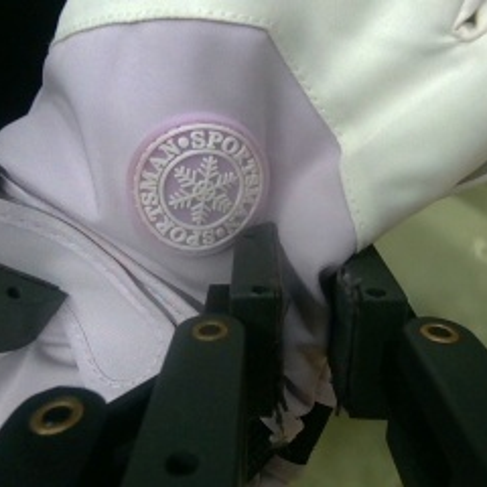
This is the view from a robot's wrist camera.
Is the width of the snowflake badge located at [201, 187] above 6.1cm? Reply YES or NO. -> NO
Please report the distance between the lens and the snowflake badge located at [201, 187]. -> approximately 0.089m
